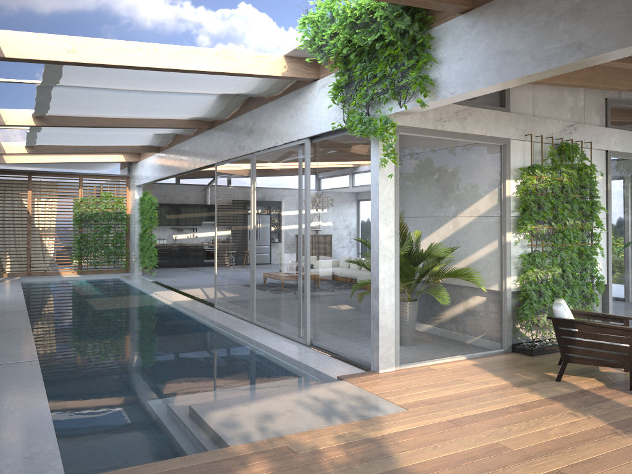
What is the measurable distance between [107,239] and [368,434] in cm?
1471

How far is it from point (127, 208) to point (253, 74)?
12314 mm

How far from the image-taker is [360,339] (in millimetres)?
6297

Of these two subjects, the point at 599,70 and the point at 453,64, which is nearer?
the point at 453,64

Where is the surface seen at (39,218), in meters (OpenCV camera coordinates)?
(-8.52, -0.58, 16.85)

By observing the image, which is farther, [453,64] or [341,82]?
[341,82]

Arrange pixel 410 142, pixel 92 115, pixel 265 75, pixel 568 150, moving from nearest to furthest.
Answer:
pixel 410 142
pixel 265 75
pixel 568 150
pixel 92 115

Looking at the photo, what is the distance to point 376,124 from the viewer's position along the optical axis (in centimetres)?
557

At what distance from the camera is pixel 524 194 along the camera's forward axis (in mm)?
6846

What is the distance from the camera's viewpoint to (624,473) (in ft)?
11.5

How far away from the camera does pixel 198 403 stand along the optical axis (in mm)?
4813

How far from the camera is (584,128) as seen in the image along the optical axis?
24.6 ft

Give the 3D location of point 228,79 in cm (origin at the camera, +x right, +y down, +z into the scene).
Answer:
(-115, -206, 718)

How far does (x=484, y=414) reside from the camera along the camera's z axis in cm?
458

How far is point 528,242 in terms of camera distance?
6.82 m

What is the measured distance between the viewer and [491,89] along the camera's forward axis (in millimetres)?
4535

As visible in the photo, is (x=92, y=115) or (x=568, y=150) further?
(x=92, y=115)

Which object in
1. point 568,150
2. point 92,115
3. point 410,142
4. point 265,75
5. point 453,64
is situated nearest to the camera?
point 453,64

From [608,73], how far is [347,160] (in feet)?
11.7

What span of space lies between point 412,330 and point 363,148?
2.12 metres

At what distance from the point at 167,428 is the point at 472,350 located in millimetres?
3730

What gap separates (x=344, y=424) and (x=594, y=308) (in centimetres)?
509

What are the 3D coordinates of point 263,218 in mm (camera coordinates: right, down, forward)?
(-801, -289, 8410)
